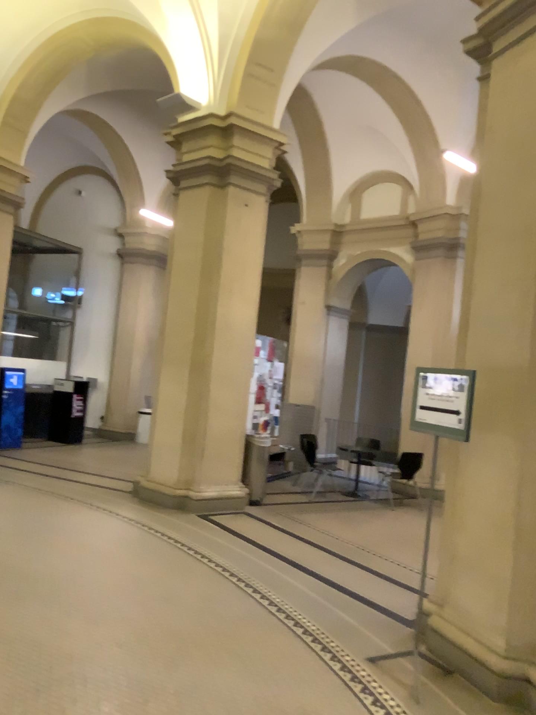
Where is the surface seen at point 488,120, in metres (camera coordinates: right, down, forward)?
(1.42, -1.52, 3.84)

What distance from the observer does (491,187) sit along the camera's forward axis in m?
3.82

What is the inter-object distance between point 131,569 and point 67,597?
71 centimetres

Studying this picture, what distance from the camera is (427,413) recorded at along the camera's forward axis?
3477mm

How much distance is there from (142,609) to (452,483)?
89.1 inches

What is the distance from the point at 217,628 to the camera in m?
3.80

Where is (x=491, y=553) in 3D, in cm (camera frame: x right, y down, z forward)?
(131, 117, 350)

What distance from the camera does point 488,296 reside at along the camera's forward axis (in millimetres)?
3799

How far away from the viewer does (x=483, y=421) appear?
3.75 meters

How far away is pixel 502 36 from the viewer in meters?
3.85

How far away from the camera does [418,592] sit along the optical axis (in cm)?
468

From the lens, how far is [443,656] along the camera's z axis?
3604mm

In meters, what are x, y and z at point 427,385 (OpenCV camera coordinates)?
(0.93, 0.18, 3.51)

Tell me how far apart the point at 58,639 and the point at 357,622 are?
1.95 meters

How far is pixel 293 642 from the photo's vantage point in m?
3.71
